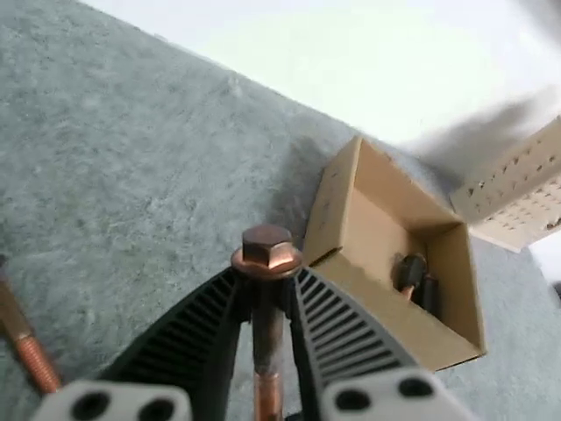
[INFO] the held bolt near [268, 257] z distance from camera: 11.4 cm.
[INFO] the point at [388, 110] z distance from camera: 48.2 cm.
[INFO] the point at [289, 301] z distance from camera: 11.5 cm.
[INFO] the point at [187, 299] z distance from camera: 10.8 cm.
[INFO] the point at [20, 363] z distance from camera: 17.1 cm.
